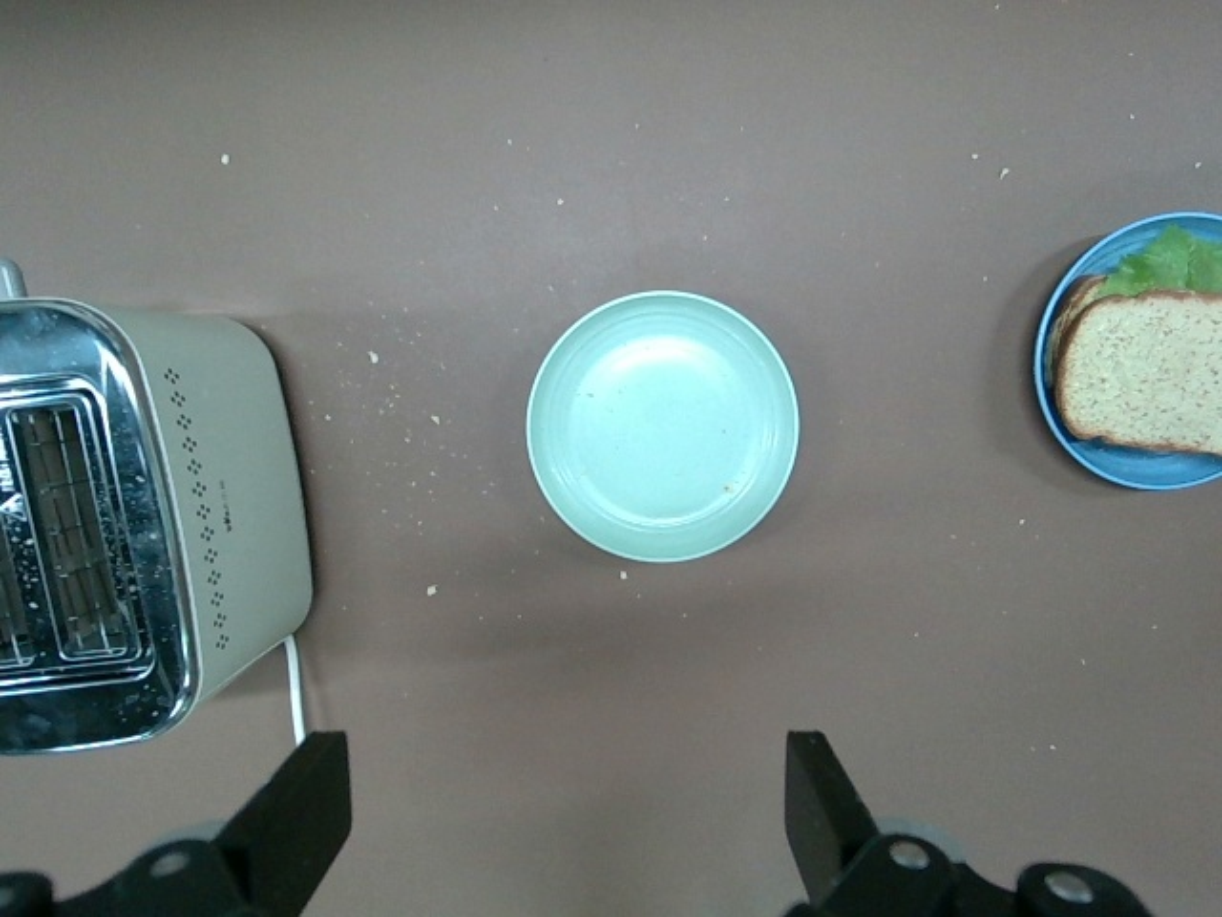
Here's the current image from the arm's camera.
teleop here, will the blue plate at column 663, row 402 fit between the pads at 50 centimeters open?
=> Yes
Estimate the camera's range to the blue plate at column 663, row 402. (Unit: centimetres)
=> 55.0 centimeters
